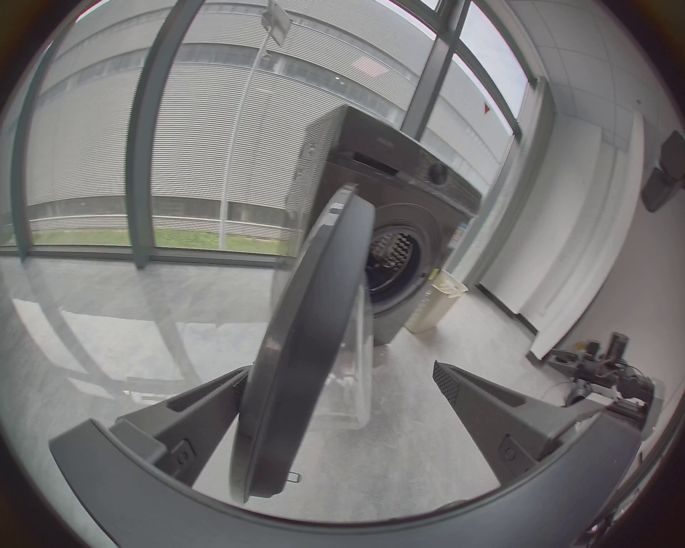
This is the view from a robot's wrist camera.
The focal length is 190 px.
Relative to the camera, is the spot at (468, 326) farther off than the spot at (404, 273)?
yes
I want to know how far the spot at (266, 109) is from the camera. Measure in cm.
71.3 cm
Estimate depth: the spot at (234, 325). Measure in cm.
74.1 cm
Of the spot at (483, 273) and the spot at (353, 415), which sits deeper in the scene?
the spot at (483, 273)
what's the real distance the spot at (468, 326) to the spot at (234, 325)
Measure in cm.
171.7 cm
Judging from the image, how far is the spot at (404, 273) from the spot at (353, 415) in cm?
57.3 cm
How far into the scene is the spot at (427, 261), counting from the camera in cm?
63.9 cm
